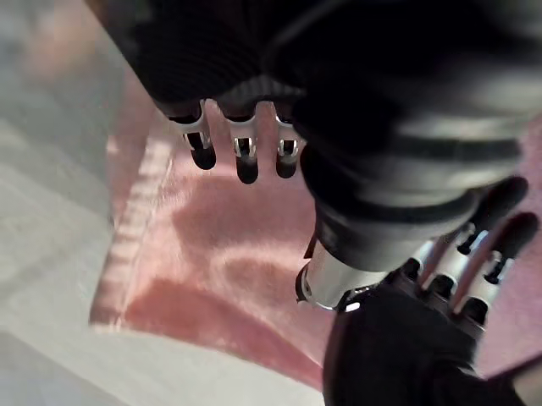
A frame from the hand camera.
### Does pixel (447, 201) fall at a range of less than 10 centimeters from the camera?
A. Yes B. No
A. Yes

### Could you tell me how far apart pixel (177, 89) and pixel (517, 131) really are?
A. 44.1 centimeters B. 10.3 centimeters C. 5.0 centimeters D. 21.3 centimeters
B. 10.3 centimeters

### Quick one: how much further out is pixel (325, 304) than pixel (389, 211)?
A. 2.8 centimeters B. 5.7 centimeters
B. 5.7 centimeters

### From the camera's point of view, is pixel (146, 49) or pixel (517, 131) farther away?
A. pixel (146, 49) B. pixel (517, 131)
A. pixel (146, 49)

